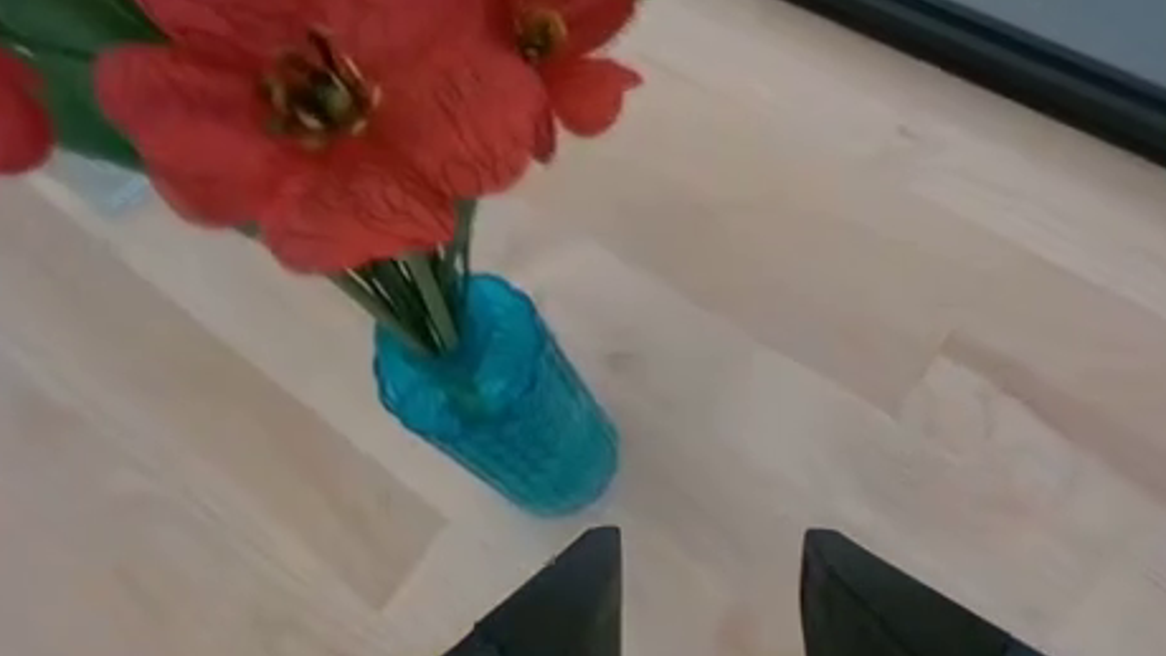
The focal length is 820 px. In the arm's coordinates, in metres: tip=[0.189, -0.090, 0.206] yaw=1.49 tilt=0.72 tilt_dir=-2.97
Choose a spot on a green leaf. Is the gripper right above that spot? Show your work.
Green leaf: pixel (64, 18)
Where the gripper would land: (788, 646)
Error right in the image ~ -0.066 m
Error up in the image ~ 0.055 m
Image right, in the arm's axes = (cos(yaw), sin(yaw)) = (cos(1.49), sin(1.49)) = (0.081, 0.997)
Image up, in the arm's axes = (-sin(yaw), cos(yaw)) = (-0.997, 0.081)
Move = error right * image right + error up * image up = -0.066 * (0.081, 0.997) + 0.055 * (-0.997, 0.081) = (-0.060, -0.061) m
Target = tip + move = (0.189, -0.090) + (-0.060, -0.061) = (0.129, -0.151) m
Length of the move = sqrt((-0.060)**2 + (-0.061)**2) = 0.086 m
Lined up (within 0.02 m)? 0.086 >= 0.02, so no
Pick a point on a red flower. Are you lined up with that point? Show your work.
Red flower: pixel (328, 110)
Where the gripper would land: (788, 646)
Error right in the image ~ -0.029 m
Error up in the image ~ 0.035 m
Image right, in the arm's axes = (cos(yaw), sin(yaw)) = (cos(1.49), sin(1.49)) = (0.081, 0.997)
Image up, in the arm's axes = (-sin(yaw), cos(yaw)) = (-0.997, 0.081)
Move = error right * image right + error up * image up = -0.029 * (0.081, 0.997) + 0.035 * (-0.997, 0.081) = (-0.037, -0.026) m
Target = tip + move = (0.189, -0.090) + (-0.037, -0.026) = (0.152, -0.116) m
Length of the move = sqrt((-0.037)**2 + (-0.026)**2) = 0.045 m
Lined up (within 0.02 m)? 0.045 >= 0.02, so no
